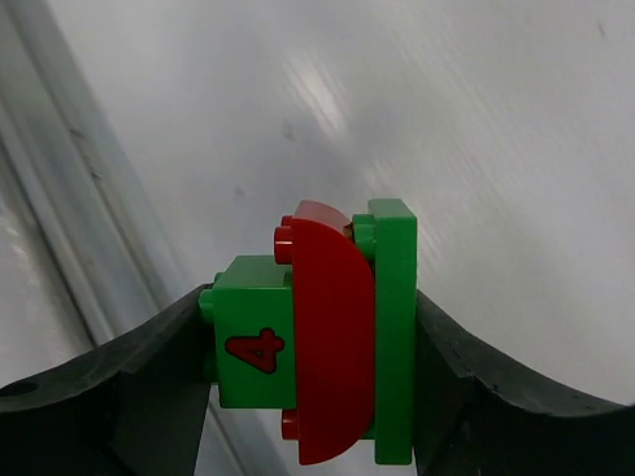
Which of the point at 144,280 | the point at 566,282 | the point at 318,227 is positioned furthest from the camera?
the point at 144,280

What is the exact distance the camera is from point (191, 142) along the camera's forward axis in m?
0.26

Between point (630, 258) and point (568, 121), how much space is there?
6.8 centimetres

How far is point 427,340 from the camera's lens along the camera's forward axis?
4.08 inches

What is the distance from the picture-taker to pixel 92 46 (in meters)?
0.28

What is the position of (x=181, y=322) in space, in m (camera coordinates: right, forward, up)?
(-0.030, 0.112, -0.018)

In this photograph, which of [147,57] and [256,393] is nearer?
[256,393]

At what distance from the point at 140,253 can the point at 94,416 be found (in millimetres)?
202

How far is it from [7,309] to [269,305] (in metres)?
0.21

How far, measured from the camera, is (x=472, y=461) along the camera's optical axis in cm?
7.4

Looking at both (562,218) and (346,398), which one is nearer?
(346,398)

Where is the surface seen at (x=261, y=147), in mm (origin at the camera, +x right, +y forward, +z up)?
(-28, 257, 46)

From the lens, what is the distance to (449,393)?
0.278 feet

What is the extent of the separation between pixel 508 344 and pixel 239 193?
14.6 centimetres

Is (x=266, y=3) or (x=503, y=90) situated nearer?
(x=503, y=90)

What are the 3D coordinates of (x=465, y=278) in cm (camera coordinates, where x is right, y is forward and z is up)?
(6.8, 23.3, -1.8)

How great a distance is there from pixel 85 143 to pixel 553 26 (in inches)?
9.72

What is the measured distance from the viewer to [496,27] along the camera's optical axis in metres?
0.24

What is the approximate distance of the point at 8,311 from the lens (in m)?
0.27

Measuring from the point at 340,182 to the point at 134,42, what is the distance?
14.0 centimetres

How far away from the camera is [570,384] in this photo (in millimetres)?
220

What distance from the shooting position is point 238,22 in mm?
268

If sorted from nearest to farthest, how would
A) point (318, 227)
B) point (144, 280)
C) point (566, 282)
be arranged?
point (318, 227) < point (566, 282) < point (144, 280)
